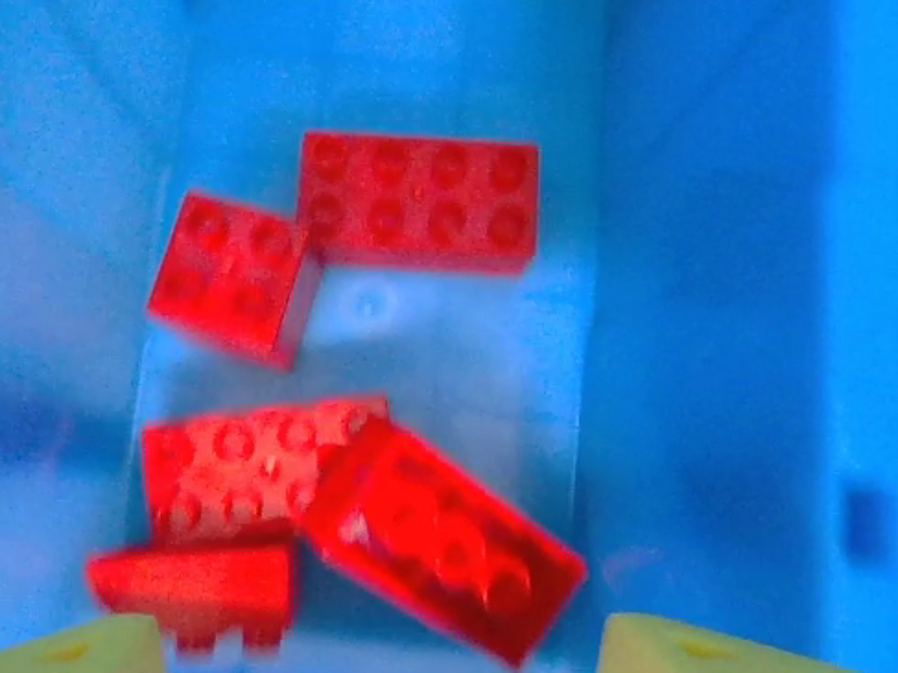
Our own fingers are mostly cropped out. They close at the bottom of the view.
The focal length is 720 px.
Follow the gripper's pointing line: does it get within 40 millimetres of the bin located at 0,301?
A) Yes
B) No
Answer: B
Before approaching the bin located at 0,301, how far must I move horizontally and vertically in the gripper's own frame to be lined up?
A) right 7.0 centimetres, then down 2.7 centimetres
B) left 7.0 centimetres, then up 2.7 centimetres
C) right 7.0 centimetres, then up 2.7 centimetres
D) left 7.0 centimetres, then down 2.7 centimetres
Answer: B
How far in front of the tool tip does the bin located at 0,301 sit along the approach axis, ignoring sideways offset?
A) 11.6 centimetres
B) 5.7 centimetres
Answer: B
